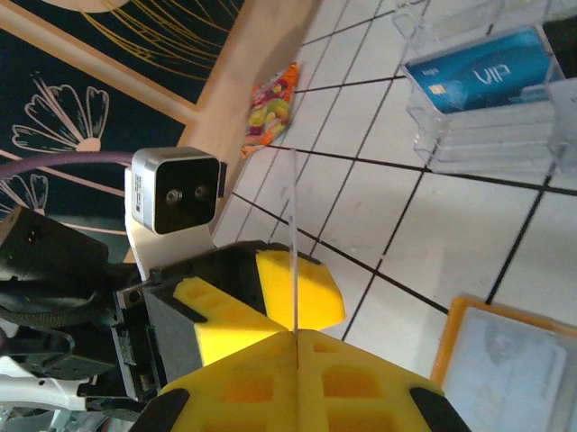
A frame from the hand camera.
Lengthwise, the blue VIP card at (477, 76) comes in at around 0.087 meters.
